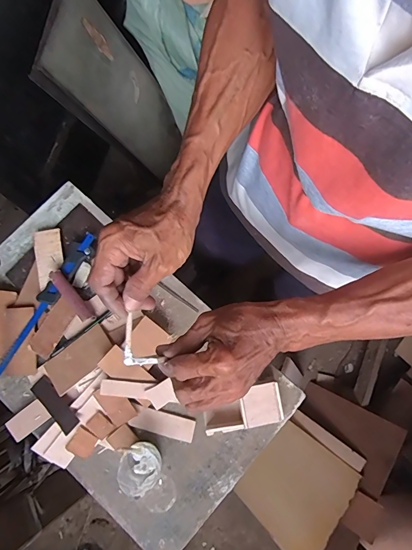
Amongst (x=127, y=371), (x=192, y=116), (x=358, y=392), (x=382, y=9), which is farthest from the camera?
(x=358, y=392)

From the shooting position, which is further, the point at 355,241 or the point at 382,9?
the point at 355,241

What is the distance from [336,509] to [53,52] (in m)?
1.229

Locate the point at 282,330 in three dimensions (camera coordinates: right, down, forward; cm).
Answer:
(7.0, 5.1, 33.7)

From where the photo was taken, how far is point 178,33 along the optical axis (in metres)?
0.857

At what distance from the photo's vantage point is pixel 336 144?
0.866 feet

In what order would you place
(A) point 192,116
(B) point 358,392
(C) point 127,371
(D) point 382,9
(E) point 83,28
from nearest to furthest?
1. (D) point 382,9
2. (A) point 192,116
3. (C) point 127,371
4. (E) point 83,28
5. (B) point 358,392

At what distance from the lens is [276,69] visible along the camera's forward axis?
339 mm

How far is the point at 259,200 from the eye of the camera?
449 millimetres

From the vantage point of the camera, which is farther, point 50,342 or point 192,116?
point 50,342

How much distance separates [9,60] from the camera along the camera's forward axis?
0.751m

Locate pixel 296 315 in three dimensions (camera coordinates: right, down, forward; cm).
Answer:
(8.3, 3.7, 33.5)

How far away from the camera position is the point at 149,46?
3.328ft

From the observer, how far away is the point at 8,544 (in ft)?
2.250

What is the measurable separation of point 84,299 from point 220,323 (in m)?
0.378

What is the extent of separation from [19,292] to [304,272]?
1.556 feet

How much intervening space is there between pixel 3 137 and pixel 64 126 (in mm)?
226

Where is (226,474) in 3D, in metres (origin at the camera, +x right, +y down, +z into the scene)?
(0.033, 0.319, 0.587)

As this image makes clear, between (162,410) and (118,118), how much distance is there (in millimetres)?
799

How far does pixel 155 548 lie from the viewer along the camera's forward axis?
0.565 m

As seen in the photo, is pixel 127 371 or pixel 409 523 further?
pixel 409 523

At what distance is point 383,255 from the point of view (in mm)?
374

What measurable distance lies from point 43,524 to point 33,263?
0.576 m
